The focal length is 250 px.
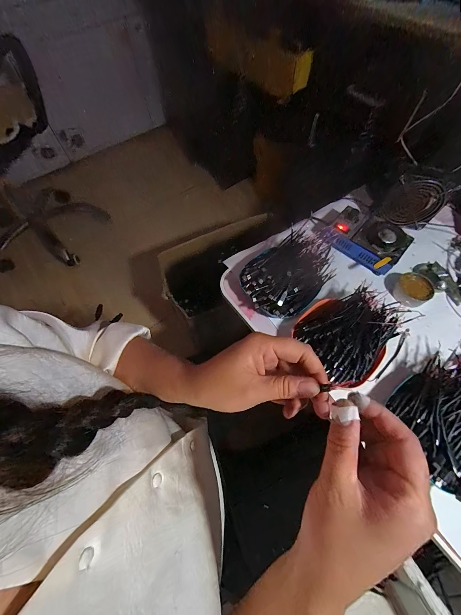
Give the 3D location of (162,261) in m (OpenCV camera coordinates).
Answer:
(-0.223, -0.152, 0.811)

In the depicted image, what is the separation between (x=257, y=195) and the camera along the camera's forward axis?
121.4cm

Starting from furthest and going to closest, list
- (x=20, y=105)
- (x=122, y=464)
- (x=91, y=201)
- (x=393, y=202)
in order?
(x=91, y=201) > (x=20, y=105) > (x=393, y=202) > (x=122, y=464)

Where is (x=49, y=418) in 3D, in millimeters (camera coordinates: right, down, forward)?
(-137, 84, 186)

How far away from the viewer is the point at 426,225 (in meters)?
0.564

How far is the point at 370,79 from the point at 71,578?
36.56 inches

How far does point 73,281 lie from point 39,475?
1.337m

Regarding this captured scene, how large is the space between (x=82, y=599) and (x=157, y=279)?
48.66 inches

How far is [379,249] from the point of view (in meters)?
0.479

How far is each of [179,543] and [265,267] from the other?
0.372 m

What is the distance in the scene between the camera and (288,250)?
44.9 cm

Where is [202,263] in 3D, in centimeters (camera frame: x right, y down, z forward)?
(-9.9, -15.3, 86.5)

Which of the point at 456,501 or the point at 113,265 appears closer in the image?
the point at 456,501

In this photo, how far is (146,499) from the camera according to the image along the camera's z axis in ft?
0.702

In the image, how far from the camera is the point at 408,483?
0.514 feet

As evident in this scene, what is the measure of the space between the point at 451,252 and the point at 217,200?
3.182 feet

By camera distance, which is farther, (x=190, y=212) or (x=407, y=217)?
(x=190, y=212)

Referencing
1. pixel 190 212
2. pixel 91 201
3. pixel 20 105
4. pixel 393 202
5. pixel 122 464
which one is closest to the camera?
pixel 122 464

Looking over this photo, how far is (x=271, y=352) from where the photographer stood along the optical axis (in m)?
0.218

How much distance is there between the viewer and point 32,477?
159 mm

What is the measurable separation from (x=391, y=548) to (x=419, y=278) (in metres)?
0.458

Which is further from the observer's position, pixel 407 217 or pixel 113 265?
pixel 113 265

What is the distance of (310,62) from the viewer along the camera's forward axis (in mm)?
632
